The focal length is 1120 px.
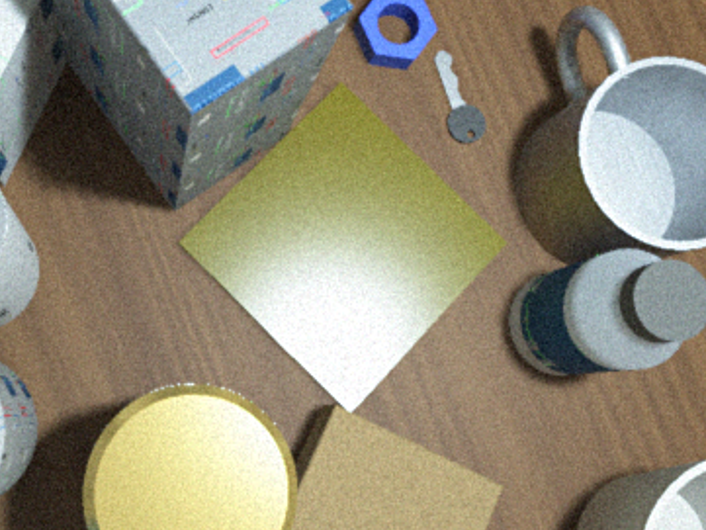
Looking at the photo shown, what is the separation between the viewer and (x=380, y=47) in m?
0.516

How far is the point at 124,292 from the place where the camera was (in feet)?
1.631

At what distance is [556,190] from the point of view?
489mm

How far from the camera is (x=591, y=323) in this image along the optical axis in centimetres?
44.5

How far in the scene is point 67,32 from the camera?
0.450 meters

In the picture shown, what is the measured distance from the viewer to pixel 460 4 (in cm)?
54.4

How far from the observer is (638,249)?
18.65 inches

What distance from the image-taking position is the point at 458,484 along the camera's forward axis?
1.571ft

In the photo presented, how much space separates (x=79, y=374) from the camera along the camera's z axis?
19.25 inches
